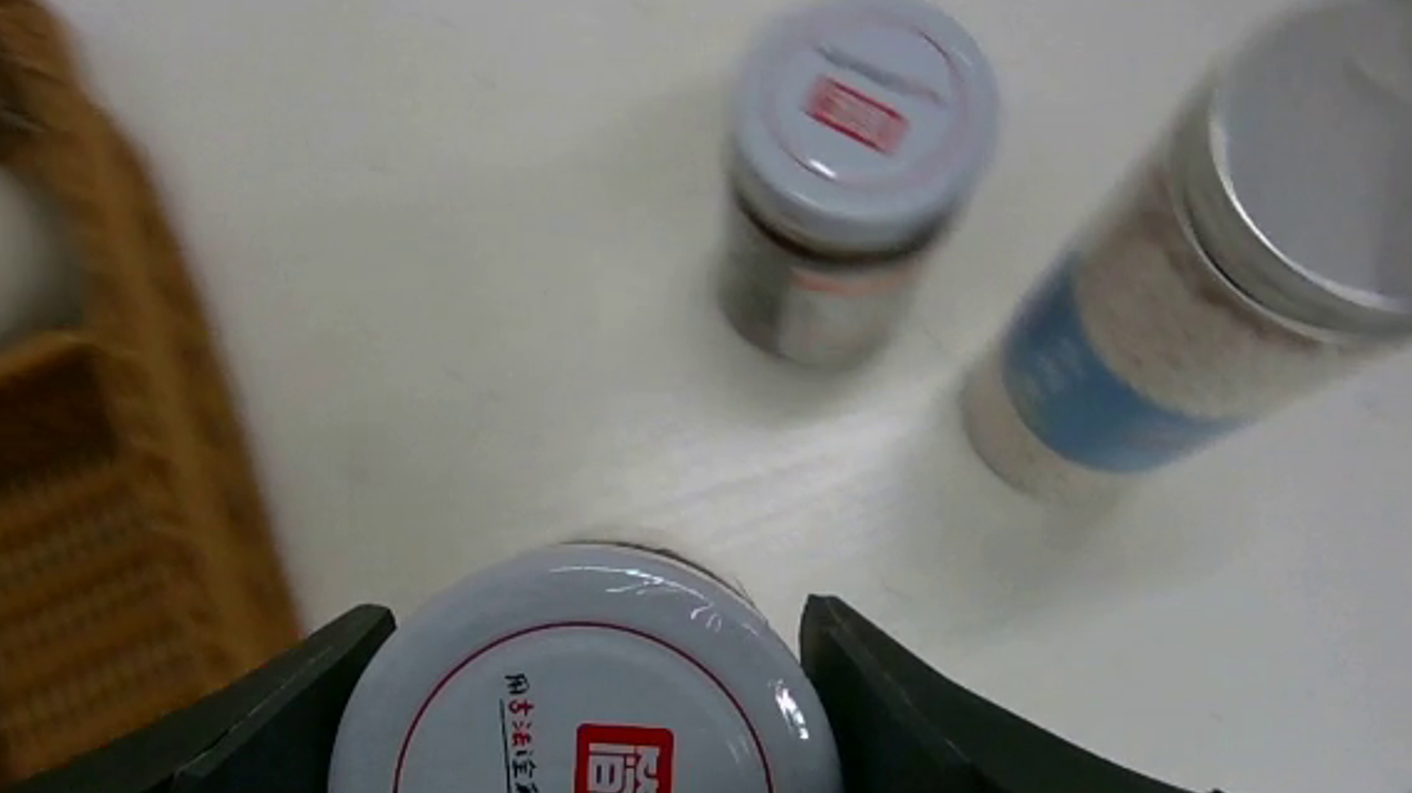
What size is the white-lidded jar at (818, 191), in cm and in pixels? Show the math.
Real span ≈ 10.2 cm
Opposite edges: (738, 327), (929, 4)
Span in the image = √((929 − 738)² + (327 − 4)²) = 375 px
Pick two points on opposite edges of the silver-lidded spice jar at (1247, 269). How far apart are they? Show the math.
Real span ≈ 5.0 cm
Opposite edges: (1135, 177), (1359, 362)
Span in the image = √((1359 − 1135)² + (362 − 177)²) = 291 px
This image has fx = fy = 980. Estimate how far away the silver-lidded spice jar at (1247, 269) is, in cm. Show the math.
Depth = focal length × real span / span in the image = 980 × 5.0 / 291 = 16.8 cm
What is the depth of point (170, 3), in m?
0.351
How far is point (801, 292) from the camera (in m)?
0.255
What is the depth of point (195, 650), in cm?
23.9
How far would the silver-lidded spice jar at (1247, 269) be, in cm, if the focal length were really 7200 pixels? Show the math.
Depth = focal length × real span / span in the image = 7200 × 5.0 / 291 = 123.7 cm
